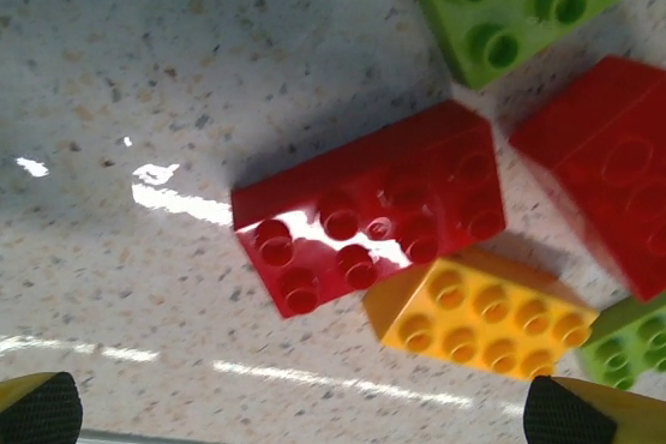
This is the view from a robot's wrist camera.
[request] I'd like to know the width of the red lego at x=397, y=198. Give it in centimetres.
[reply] Somewhere near 3.4 centimetres.
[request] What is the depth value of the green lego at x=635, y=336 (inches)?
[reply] Looks like 6.5 inches.
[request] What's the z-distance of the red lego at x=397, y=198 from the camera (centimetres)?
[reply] It's roughly 11.0 centimetres from the lens.
